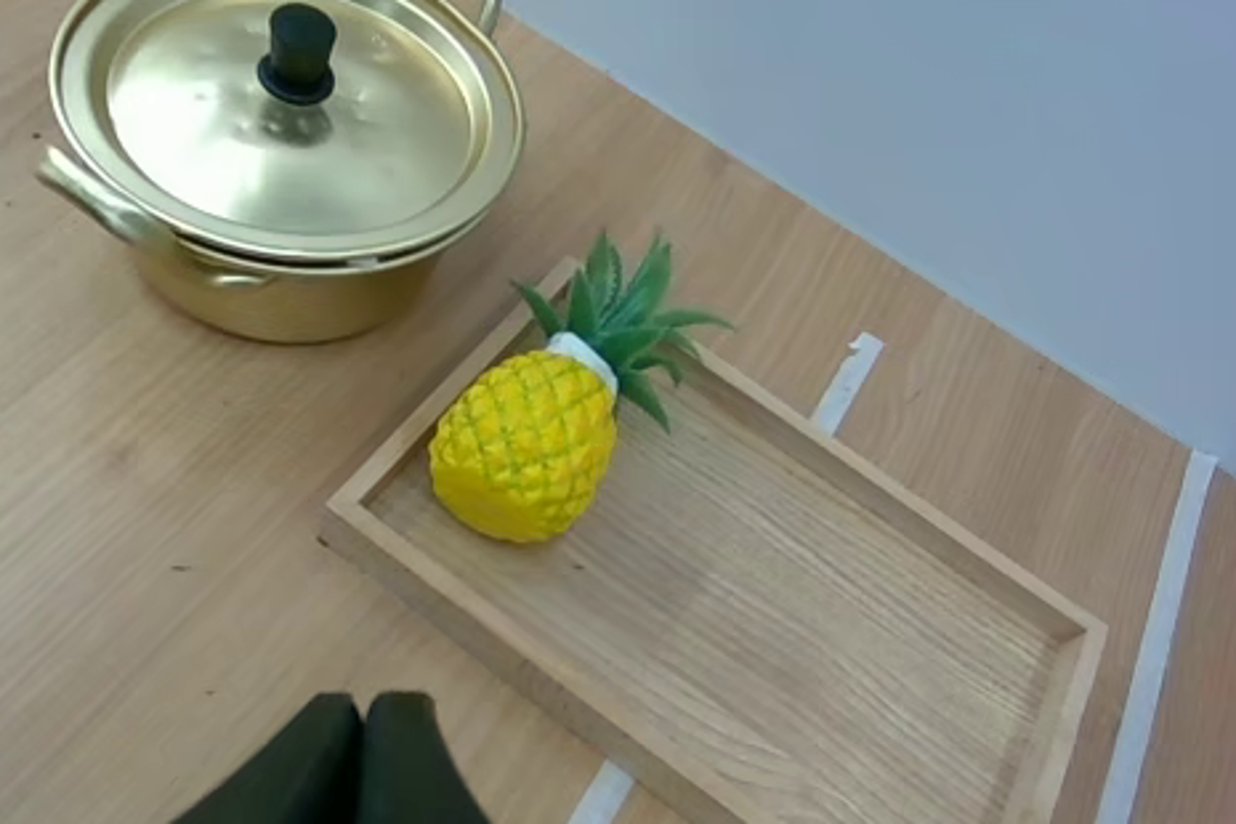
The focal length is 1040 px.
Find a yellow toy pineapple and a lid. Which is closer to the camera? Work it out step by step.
Yellow toy pineapple: pixel (522, 447), depth ≈ 33.0 cm
Lid: pixel (285, 99), depth ≈ 36.8 cm
Depths: 33.0 < 36.8
Closer to the camera: yellow toy pineapple
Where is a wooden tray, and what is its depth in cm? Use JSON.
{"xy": [835, 679], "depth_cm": 37.7}
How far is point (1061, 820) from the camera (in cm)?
37.7
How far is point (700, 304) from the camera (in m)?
0.47
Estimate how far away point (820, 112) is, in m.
0.49
